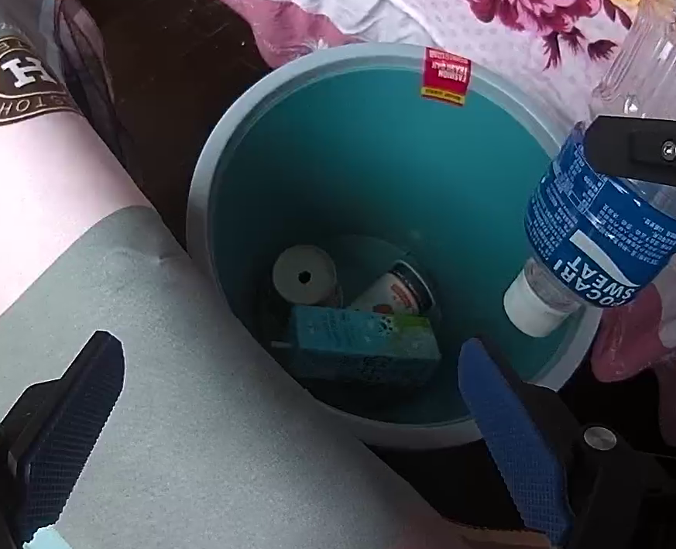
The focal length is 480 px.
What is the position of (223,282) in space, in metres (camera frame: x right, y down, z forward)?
(-0.058, 0.004, 0.239)

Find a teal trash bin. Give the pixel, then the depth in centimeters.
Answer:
(364, 175), 37.2 centimeters

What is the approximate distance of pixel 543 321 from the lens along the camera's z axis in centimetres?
19.4

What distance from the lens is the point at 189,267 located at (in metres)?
0.171

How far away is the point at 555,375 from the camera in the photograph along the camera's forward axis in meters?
0.219

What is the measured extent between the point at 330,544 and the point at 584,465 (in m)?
0.097

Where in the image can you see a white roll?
(303, 274)

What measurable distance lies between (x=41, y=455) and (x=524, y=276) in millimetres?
185

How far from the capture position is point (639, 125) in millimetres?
114

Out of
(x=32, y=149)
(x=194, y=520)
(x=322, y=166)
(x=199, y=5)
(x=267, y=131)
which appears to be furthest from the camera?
(x=199, y=5)

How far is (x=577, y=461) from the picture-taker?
7.3cm

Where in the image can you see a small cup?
(397, 293)

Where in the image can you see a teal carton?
(364, 343)

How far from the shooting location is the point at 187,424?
0.146 m

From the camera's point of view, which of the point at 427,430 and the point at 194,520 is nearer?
the point at 194,520

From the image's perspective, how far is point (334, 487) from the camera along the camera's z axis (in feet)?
0.478

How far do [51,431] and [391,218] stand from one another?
0.366 metres

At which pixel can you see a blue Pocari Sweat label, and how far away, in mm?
[607, 230], 143 mm

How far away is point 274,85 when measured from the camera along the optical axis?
0.835ft

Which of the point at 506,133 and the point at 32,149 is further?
the point at 506,133

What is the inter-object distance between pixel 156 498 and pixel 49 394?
75mm

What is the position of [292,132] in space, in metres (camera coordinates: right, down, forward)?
(-0.029, -0.090, 0.293)
